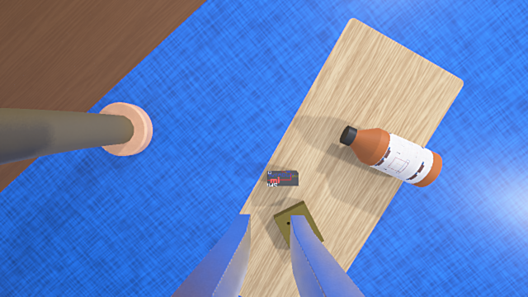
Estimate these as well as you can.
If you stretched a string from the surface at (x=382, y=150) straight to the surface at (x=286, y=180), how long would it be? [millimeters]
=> 149
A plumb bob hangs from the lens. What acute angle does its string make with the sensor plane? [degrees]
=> 85
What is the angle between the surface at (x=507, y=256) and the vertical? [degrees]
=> 90
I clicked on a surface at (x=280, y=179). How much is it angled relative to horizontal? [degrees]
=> 0
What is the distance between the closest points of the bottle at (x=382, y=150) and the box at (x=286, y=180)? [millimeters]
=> 82
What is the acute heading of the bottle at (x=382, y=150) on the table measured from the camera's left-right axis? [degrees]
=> 24
